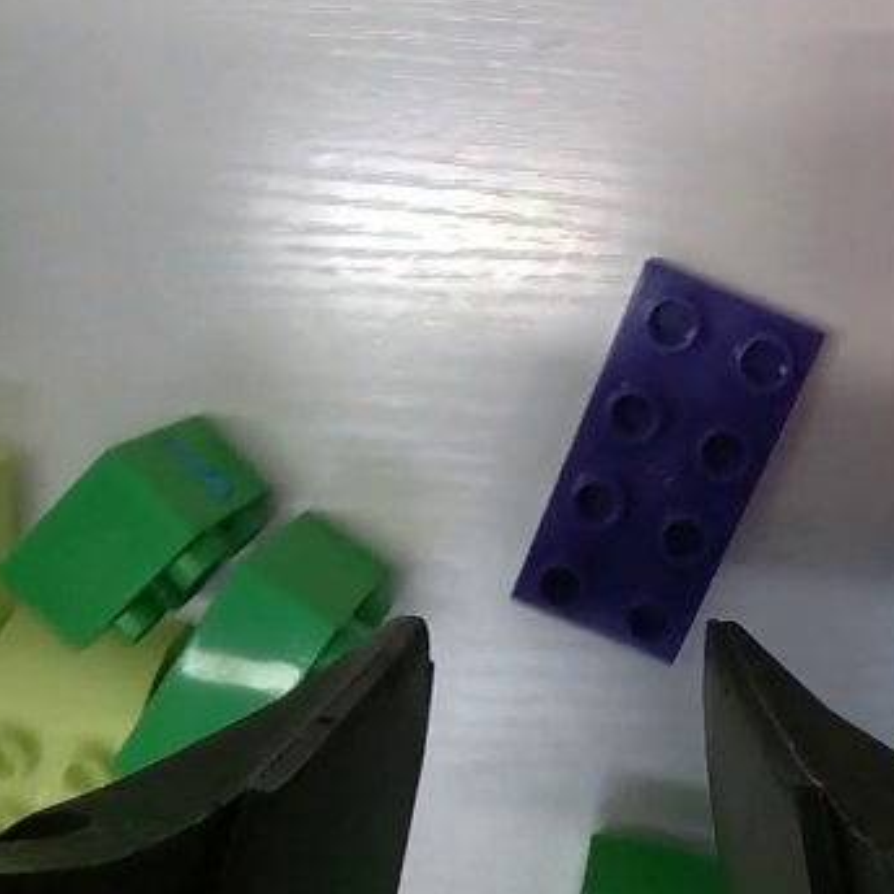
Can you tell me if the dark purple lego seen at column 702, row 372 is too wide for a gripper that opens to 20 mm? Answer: Yep.
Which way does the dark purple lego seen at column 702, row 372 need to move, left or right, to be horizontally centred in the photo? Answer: Left.
